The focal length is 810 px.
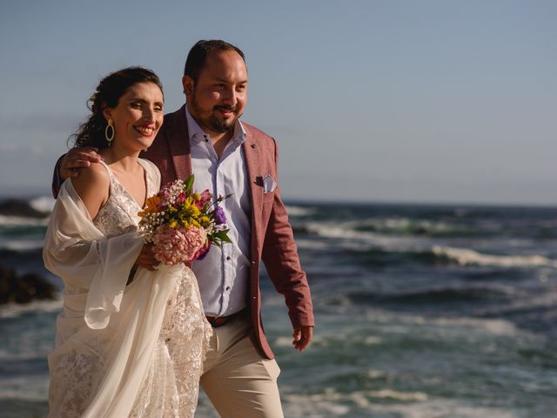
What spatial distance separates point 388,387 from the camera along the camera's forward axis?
909 centimetres

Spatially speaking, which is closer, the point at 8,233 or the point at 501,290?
the point at 501,290

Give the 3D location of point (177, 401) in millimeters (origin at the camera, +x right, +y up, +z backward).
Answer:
(-394, -749, -3131)

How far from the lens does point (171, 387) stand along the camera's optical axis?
10.2 feet

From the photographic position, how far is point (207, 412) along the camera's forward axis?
25.9ft

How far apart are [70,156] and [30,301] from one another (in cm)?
1166

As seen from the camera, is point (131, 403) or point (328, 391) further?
point (328, 391)

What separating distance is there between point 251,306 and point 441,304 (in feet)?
40.3

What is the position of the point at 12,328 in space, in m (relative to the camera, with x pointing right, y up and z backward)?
(-3.83, -1.72, -11.60)

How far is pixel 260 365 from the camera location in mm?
3551

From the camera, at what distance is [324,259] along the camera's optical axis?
23.3m

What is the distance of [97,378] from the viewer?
292cm

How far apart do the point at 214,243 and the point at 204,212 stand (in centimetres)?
25

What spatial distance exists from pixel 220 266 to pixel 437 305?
1234 cm

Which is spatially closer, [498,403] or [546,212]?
[498,403]

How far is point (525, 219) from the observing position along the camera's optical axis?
5166 centimetres

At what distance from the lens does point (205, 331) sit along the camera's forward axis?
3.31 m

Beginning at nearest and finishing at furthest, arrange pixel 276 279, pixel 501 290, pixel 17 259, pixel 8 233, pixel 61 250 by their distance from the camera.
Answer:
pixel 61 250
pixel 276 279
pixel 501 290
pixel 17 259
pixel 8 233

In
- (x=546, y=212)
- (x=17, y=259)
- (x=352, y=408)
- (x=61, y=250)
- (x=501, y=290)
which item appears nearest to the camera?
(x=61, y=250)

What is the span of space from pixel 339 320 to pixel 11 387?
5.80m

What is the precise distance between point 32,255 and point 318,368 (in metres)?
14.1

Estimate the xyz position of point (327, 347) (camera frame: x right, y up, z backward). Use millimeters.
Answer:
(656, -1851, -10742)

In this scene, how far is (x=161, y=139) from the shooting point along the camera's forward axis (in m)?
3.49
